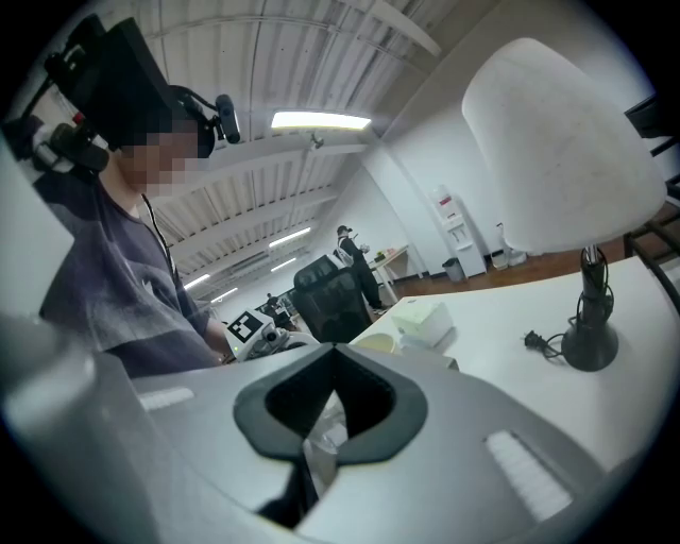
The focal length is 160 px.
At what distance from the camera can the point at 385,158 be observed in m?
2.407

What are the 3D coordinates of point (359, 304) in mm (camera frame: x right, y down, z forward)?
(157, 256, 1041)

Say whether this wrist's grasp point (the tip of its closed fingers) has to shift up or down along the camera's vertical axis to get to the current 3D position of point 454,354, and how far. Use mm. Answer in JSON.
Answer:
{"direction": "down", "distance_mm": 130}

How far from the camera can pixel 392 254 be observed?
304.4cm

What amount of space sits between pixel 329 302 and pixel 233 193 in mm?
2555

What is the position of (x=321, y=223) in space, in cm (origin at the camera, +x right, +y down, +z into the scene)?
(-46.6, -135.0, 501.5)

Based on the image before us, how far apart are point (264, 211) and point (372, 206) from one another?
2.321 metres

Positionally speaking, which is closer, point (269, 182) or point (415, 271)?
point (269, 182)

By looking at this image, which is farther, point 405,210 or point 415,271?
point 415,271

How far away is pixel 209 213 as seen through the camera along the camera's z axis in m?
2.342

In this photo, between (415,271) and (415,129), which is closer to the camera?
(415,129)

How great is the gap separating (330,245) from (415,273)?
273.1cm

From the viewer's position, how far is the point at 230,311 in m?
4.160

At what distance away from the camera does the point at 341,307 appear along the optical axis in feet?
3.494

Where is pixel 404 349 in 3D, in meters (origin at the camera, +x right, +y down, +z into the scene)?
(0.139, 0.170, 0.291)

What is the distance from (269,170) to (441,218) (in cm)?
274.5

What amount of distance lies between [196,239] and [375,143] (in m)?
3.813

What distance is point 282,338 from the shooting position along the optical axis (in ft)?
0.890

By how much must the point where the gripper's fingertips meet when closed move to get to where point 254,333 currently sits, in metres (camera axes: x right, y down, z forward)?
(-0.139, 0.068, 0.151)

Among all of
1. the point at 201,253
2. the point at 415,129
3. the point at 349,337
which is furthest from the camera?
the point at 201,253

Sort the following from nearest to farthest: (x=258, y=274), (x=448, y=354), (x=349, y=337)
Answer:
(x=448, y=354)
(x=349, y=337)
(x=258, y=274)

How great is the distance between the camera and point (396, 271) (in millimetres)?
3566

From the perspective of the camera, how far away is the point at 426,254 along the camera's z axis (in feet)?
8.680

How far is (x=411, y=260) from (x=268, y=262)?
12.525ft

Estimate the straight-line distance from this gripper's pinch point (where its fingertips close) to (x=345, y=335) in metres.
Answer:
1.021

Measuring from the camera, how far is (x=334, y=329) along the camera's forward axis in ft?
3.468

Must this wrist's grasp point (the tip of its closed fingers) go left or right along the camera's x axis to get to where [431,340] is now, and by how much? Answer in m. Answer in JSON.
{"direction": "right", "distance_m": 0.228}
